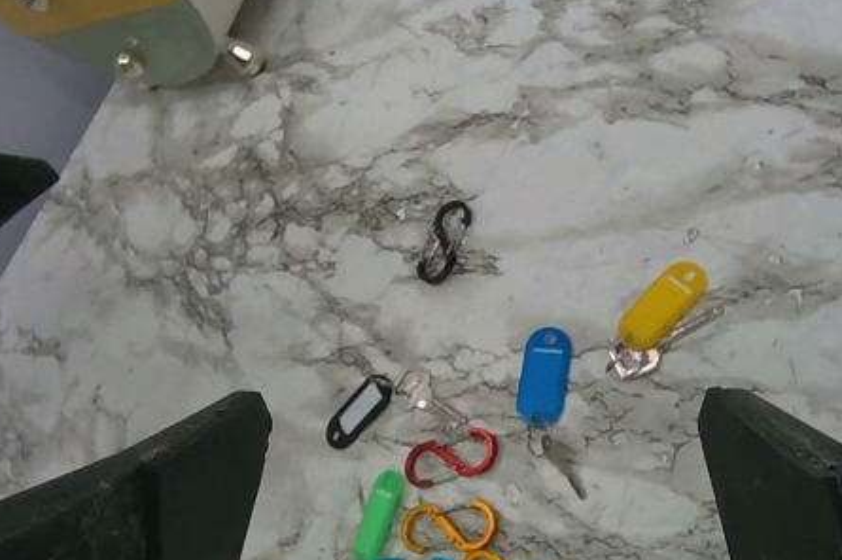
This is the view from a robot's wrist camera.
**Hit the blue-tagged key near (549, 350) from its left side, as seen in the image: would it move toward the picture's middle?**
No.

**If the gripper's shell got scuffed by the yellow-tagged key near (676, 290), which side, right or left in the camera's view, would the scuff most likely be on?**
Right.

**Sweeping your eyes left to right across the picture, which one do you see second, the blue-tagged key near (549, 350) or the yellow-tagged key near (676, 290)?**
The yellow-tagged key.

